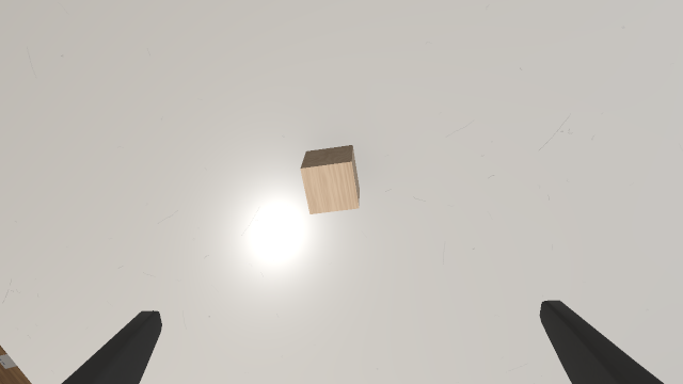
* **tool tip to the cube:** 109 mm
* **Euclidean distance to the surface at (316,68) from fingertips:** 141 mm
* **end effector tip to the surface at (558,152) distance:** 170 mm
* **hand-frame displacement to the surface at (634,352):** Right 185 mm, then down 129 mm, then forward 132 mm
